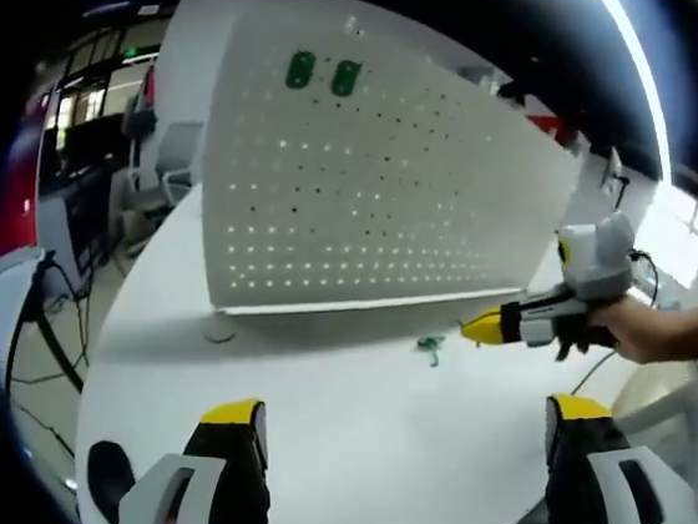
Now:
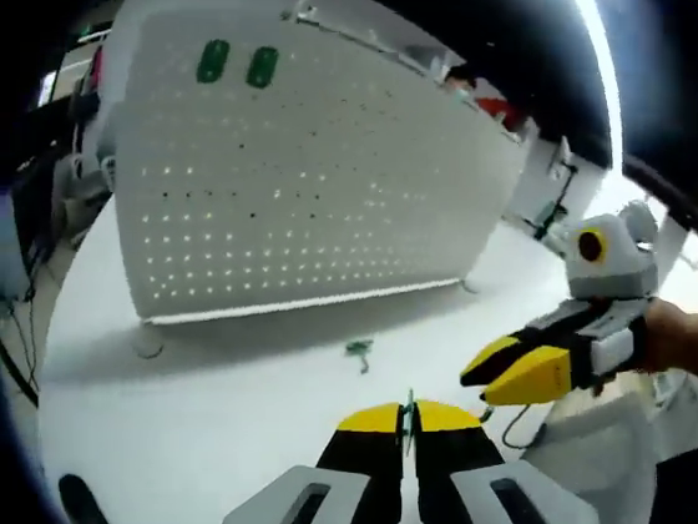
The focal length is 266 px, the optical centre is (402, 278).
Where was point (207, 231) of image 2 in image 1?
[287, 225]
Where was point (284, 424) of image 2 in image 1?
[352, 410]
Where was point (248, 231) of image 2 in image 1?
[326, 228]
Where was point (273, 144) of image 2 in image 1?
[354, 148]
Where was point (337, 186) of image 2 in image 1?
[411, 191]
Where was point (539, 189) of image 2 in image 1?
[593, 202]
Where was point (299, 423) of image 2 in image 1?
[368, 410]
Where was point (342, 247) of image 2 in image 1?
[414, 249]
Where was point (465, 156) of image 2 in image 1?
[524, 166]
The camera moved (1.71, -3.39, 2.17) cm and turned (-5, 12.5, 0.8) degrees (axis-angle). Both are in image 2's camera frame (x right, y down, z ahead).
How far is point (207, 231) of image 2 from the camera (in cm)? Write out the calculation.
Match in image 1: (287, 225)
Lens distortion: too large to triangulate
Estimated depth ~ 22.9 cm
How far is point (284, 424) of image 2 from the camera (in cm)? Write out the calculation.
Match in image 1: (352, 410)
Lens distortion: too large to triangulate
Estimated depth ~ 23.1 cm
